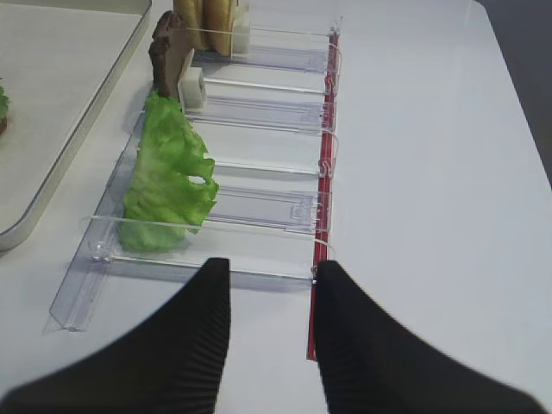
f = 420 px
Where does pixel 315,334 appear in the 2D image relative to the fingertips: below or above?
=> below
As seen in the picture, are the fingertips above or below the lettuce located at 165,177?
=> below
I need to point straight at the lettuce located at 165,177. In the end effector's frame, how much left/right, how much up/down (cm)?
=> left 7.8 cm, down 3.0 cm
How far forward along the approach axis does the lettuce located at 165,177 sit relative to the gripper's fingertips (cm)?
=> 17.7 cm
